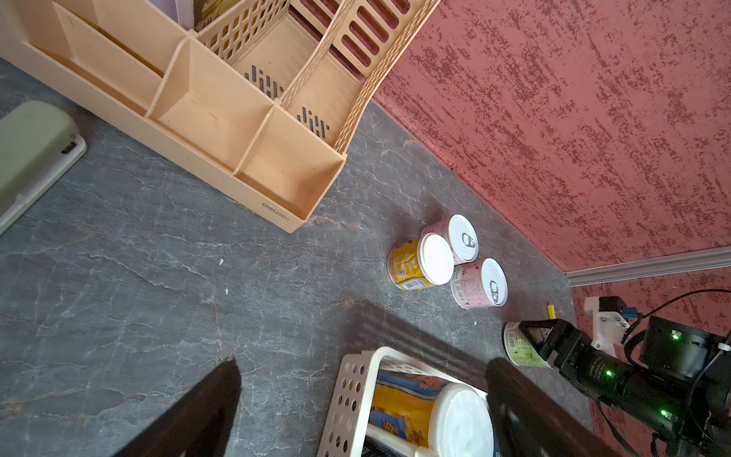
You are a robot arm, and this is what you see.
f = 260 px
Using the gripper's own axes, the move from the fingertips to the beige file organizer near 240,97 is 12cm to the left, 8cm up and 21cm forward.
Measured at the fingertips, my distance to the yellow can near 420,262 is 25cm.
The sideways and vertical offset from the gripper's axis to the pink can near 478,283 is 19cm to the right and 18cm down.
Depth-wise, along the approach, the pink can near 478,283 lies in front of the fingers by 27cm.
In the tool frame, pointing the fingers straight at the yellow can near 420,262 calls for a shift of 7cm to the right and 10cm down.
